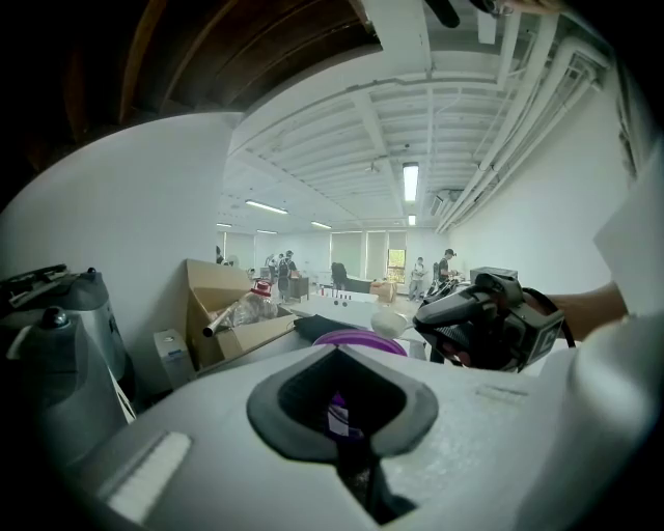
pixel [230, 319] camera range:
0.8 m
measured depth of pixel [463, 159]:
1.5 m
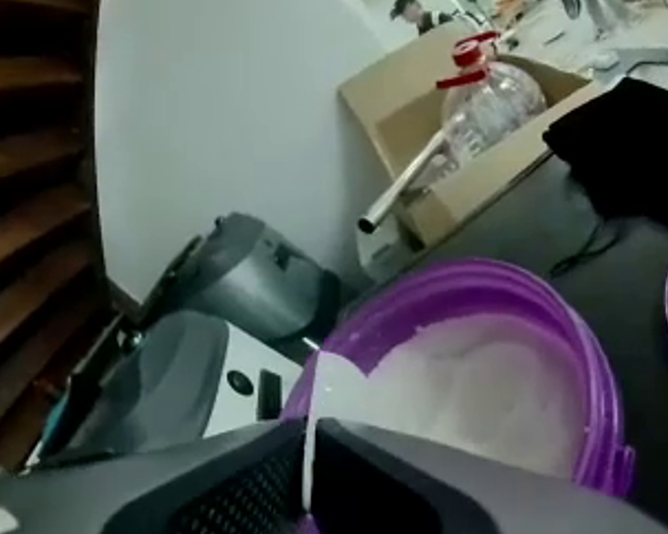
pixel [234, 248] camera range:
1.0 m
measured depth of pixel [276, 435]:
0.1 m
